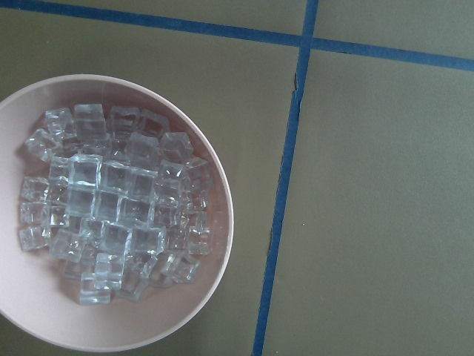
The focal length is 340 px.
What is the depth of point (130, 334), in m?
0.267
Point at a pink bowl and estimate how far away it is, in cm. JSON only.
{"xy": [38, 302], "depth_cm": 27.9}
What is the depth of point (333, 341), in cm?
35.4
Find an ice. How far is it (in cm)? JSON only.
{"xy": [35, 188], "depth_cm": 29.5}
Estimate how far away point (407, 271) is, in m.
0.343
